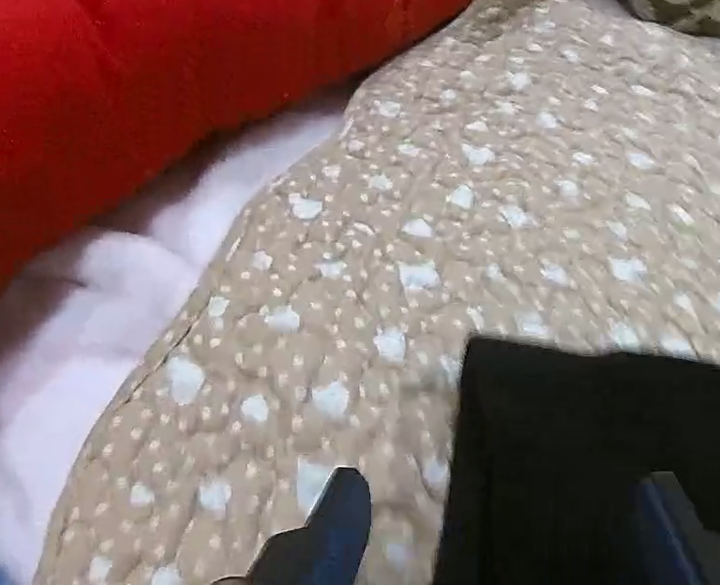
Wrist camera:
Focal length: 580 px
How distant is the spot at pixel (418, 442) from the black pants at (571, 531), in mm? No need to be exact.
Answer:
54 mm
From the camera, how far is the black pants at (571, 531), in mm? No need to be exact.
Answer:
147 mm
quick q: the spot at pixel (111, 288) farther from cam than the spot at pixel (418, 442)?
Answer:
Yes
